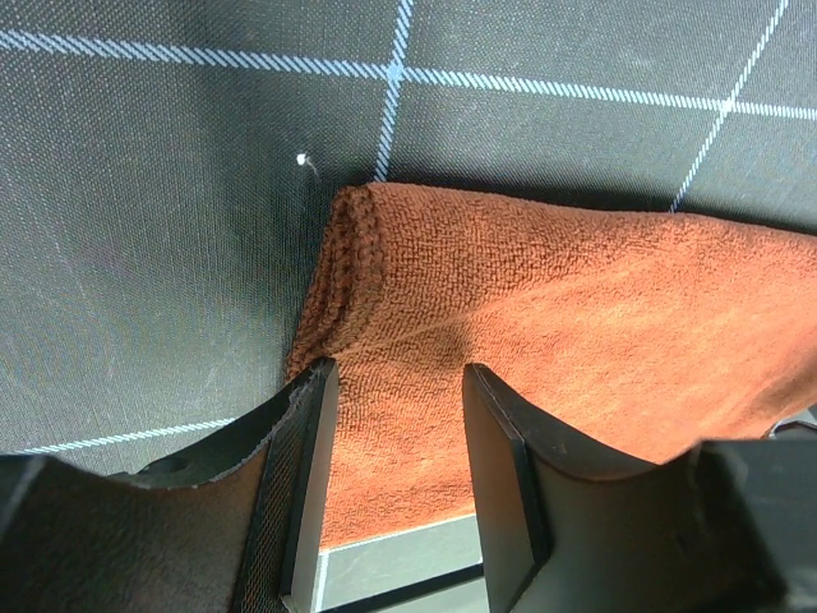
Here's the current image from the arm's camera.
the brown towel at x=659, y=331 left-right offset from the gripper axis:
0.098 m to the right
